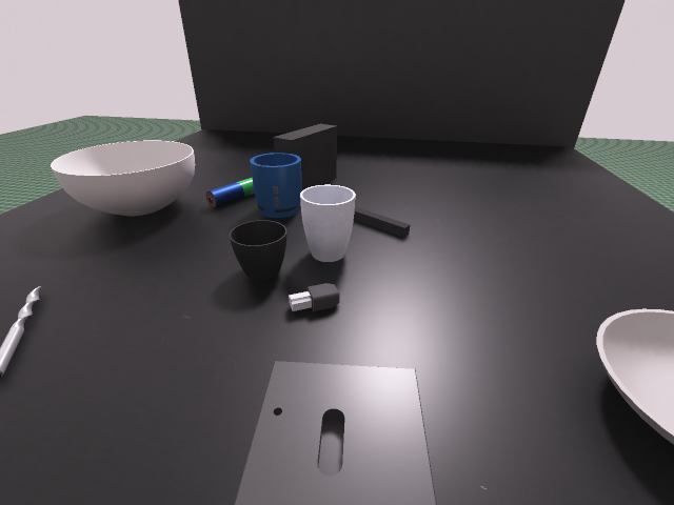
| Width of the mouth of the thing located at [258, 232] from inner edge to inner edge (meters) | 0.045 m |
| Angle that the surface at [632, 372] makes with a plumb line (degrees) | 70 degrees |
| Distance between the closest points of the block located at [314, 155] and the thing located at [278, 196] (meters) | 0.007 m |
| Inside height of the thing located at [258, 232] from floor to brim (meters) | 0.036 m |
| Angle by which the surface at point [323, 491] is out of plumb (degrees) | 90 degrees |
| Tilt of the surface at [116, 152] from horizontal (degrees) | 85 degrees |
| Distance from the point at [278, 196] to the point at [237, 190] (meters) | 0.078 m |
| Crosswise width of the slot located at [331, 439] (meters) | 0.011 m |
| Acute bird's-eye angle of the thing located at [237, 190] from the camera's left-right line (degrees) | 51 degrees |
